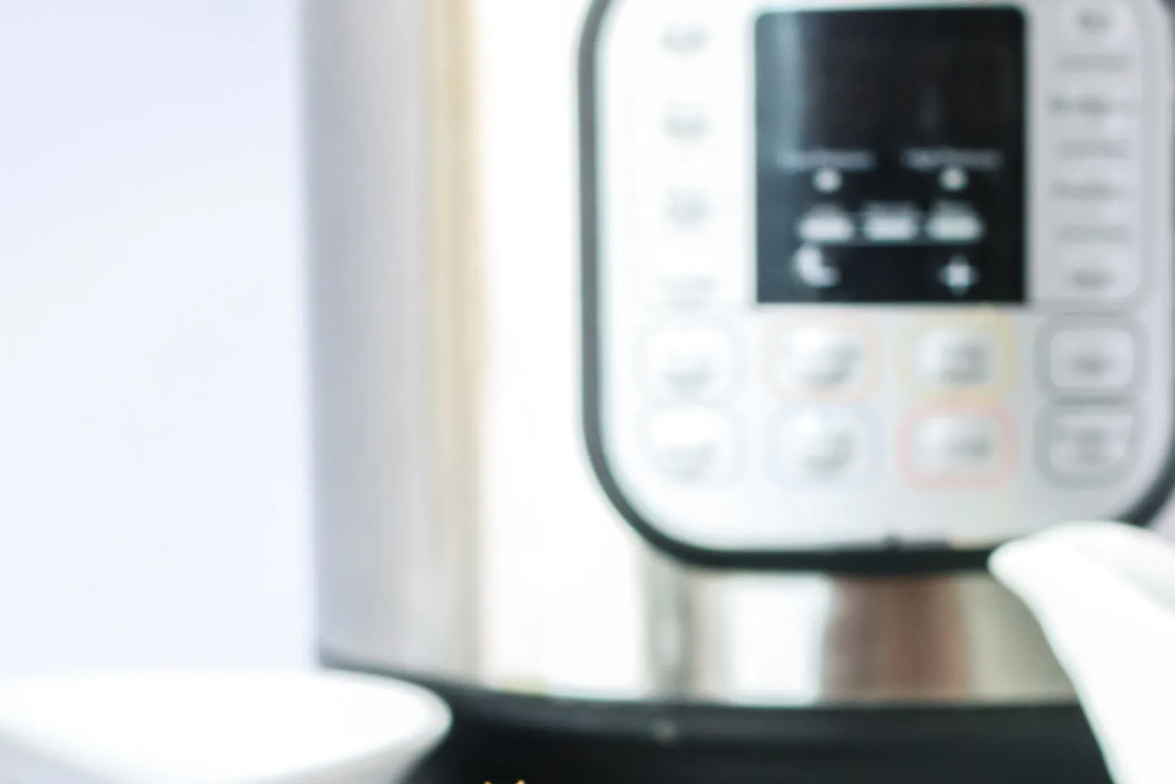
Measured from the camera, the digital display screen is 71 cm away.
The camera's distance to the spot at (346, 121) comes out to 78 cm.
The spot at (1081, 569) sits 65 cm from the camera.
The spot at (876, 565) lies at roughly 73 cm from the camera.
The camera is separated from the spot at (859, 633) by 74 cm.
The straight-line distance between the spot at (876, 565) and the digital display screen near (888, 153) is 9 cm.
